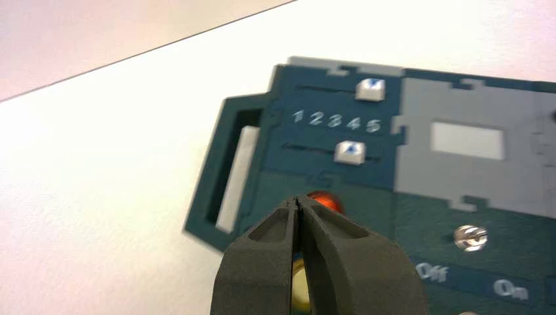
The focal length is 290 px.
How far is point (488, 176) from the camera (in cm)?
20.0
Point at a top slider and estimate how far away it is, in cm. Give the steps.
Location: (371, 90)
Endpoints: (355, 89), (385, 89)
Size in pixels = 385 - 355 = 30 px
True size ≈ 2.3 cm
Distance = focal length · true size / size in pixels = 290 · 2.3 / 30 = 22.2 cm
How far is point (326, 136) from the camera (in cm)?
22.4
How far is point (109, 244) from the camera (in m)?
0.303
